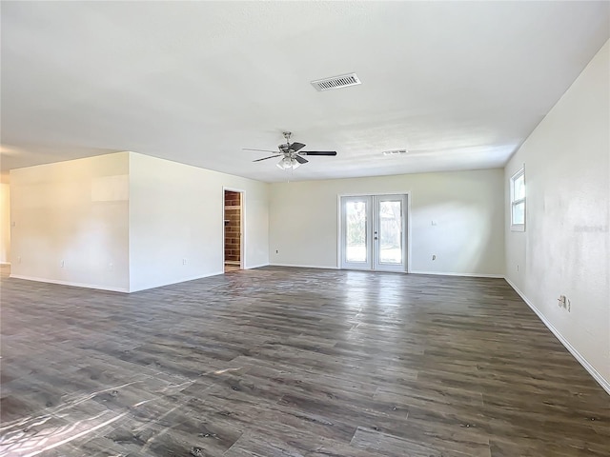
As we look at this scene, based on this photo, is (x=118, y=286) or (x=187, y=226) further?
(x=187, y=226)

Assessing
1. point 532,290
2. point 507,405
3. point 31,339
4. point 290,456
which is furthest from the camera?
point 532,290

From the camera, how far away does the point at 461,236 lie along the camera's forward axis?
786 centimetres

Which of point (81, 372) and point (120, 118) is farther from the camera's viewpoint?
point (120, 118)

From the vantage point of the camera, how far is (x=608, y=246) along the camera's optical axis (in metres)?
2.36

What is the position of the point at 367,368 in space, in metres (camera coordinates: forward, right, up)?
(2.77, 0.54, -1.23)

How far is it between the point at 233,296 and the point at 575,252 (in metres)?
4.77

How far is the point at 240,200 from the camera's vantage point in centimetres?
921

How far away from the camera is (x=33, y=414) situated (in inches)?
83.0

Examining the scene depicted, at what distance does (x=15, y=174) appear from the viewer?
764 centimetres

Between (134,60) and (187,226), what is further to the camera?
(187,226)

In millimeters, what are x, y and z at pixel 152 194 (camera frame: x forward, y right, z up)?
(6309, -3042, 673)

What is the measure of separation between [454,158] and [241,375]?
580 cm

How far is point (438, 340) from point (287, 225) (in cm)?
694

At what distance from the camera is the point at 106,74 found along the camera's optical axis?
285 centimetres

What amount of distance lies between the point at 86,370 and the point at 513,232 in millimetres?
7114

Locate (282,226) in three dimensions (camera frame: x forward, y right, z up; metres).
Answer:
(10.02, -0.71, 0.08)

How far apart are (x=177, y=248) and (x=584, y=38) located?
6906 millimetres

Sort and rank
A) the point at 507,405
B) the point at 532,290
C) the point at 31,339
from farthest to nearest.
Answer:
the point at 532,290
the point at 31,339
the point at 507,405

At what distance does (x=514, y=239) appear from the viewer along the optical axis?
622cm

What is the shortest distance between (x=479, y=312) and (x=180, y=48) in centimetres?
481

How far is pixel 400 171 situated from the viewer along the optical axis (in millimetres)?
7984

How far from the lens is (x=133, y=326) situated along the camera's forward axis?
3.97 meters
